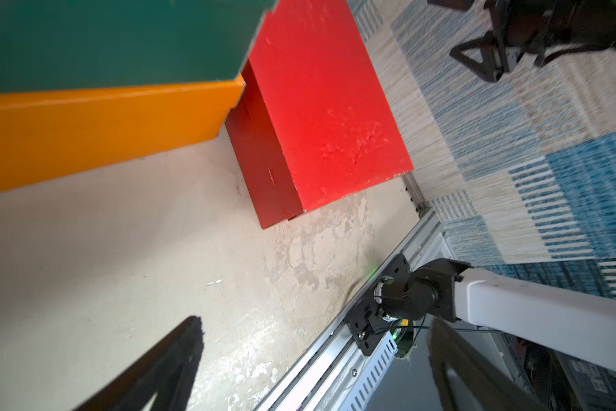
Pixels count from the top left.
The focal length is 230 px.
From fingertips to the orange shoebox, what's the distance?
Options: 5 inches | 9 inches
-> 9 inches
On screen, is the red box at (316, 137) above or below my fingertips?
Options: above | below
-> above
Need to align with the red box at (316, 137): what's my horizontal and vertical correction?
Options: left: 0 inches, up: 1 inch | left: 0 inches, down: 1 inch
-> left: 0 inches, up: 1 inch
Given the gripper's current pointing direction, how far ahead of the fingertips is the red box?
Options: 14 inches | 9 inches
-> 9 inches
